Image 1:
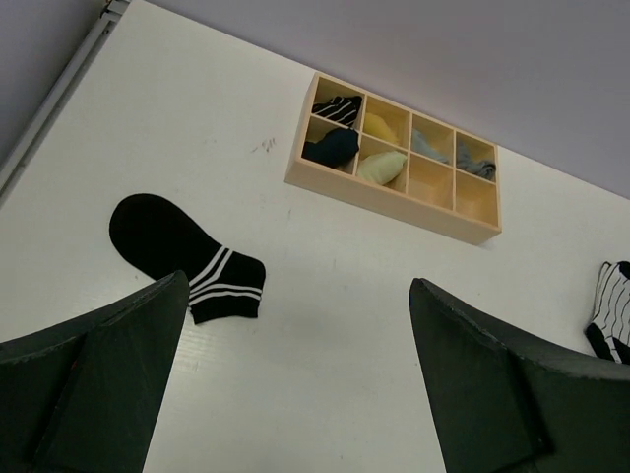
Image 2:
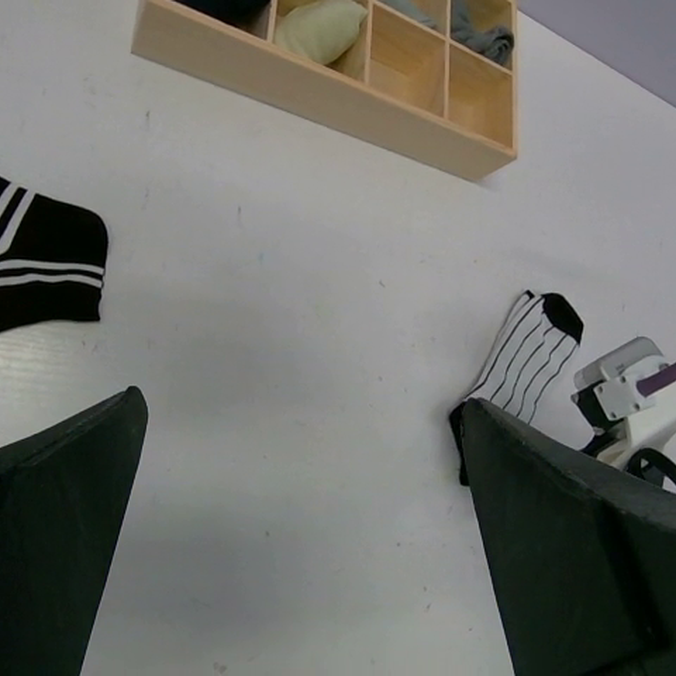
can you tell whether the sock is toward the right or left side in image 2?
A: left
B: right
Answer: A: left
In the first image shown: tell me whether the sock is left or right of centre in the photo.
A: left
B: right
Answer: A: left
